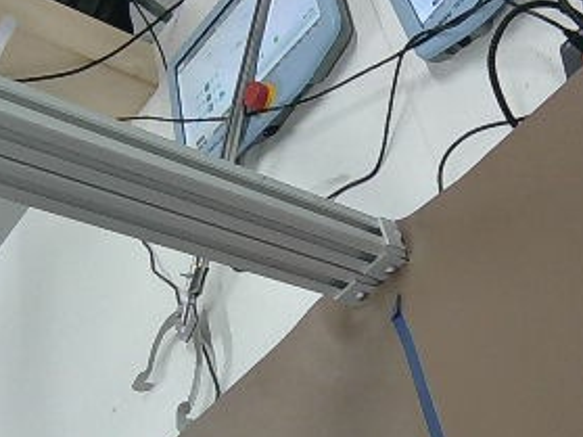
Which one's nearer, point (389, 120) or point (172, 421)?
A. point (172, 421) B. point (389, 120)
B
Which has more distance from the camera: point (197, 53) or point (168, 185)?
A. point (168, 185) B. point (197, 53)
B
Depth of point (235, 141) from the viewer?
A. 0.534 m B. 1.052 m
B
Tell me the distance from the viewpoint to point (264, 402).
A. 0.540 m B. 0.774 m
B
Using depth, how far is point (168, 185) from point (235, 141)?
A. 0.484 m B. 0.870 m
A
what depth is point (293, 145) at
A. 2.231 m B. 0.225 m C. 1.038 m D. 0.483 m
C
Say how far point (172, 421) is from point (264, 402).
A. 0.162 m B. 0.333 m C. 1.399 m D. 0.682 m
B
